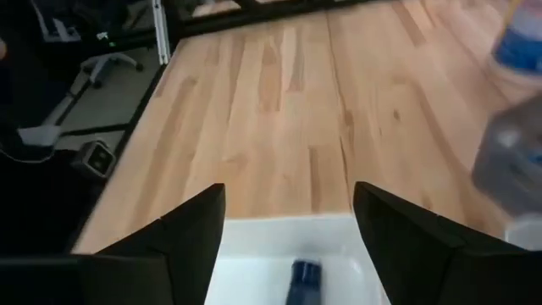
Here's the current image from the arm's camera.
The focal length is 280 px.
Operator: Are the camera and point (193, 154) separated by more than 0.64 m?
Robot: no
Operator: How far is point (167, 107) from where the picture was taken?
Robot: 0.529 m
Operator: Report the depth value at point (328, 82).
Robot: 0.473 m
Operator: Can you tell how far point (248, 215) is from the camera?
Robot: 0.343 m
